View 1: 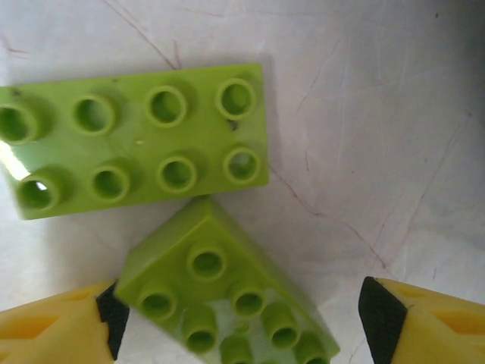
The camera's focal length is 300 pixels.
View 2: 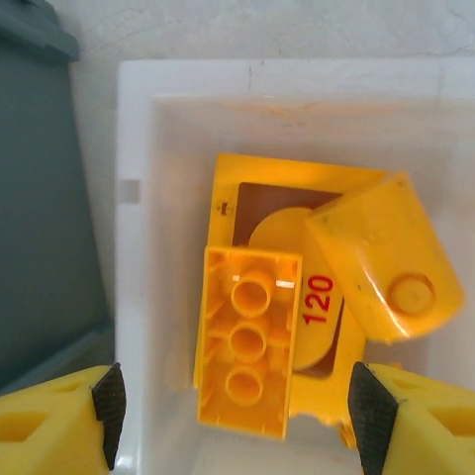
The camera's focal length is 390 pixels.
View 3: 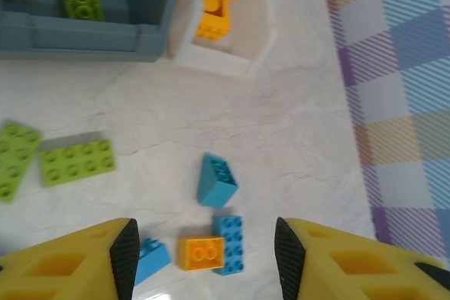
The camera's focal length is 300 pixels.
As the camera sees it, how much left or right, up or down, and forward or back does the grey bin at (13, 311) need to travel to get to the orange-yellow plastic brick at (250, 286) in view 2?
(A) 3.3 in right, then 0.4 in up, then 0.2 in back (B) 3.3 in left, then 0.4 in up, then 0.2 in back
A
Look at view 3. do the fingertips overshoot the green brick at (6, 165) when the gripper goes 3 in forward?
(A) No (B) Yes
A
